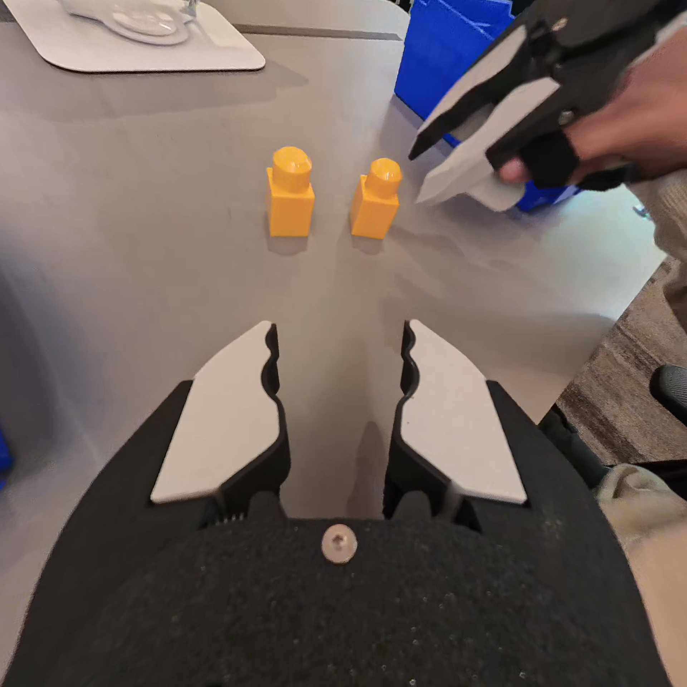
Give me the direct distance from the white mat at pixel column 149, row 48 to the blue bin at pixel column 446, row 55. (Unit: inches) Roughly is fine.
~13 in

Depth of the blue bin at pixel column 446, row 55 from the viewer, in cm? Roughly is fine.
~34 cm

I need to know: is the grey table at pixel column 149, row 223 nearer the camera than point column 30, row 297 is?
no

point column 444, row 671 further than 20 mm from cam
yes

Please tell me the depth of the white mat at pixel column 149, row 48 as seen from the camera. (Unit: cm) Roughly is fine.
~31 cm

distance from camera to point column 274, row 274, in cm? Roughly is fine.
~22 cm

